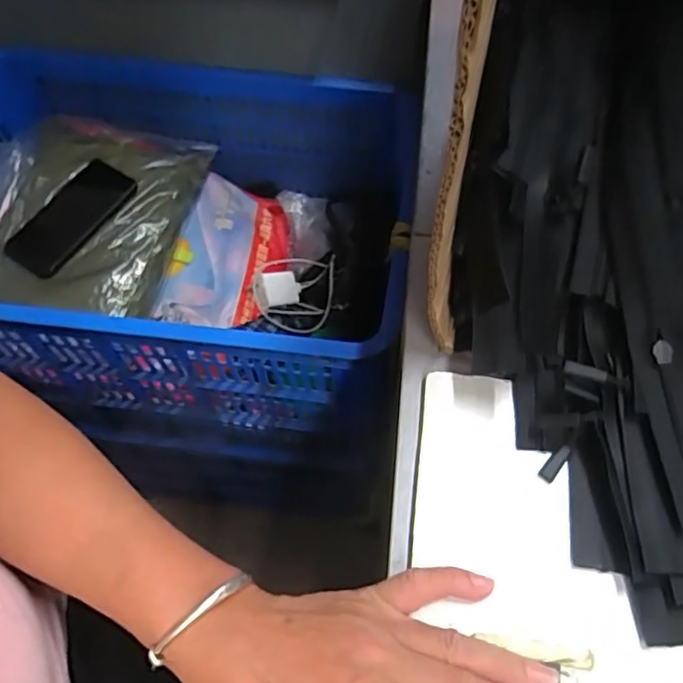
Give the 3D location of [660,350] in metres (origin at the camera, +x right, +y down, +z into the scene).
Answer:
(0.178, 0.005, 0.319)

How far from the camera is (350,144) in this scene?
84.5 centimetres

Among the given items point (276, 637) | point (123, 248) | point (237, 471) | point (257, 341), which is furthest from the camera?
point (237, 471)

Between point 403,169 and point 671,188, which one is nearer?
point 671,188

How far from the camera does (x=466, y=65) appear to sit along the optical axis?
0.22 meters

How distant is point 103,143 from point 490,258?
2.204ft

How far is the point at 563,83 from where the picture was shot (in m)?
0.35

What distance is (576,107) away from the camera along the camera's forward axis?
347 mm

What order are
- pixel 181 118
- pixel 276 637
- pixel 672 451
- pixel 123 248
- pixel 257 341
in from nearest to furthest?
pixel 276 637
pixel 672 451
pixel 257 341
pixel 123 248
pixel 181 118

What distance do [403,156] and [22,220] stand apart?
506mm

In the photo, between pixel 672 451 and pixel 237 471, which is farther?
pixel 237 471

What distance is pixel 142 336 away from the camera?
575 millimetres

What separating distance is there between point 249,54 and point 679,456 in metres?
0.68

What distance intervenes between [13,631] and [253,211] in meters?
0.66

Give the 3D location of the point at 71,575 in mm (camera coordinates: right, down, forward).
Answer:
(-141, 123, 319)

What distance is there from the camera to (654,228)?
1.071ft

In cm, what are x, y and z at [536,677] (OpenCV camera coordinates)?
(9.2, 15.8, 27.3)

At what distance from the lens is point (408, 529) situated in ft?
1.09

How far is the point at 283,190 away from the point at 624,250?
2.102ft

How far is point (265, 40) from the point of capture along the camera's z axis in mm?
720

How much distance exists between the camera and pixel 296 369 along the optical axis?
2.048 feet

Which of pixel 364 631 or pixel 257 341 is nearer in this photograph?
pixel 364 631

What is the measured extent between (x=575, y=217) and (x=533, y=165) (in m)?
0.04
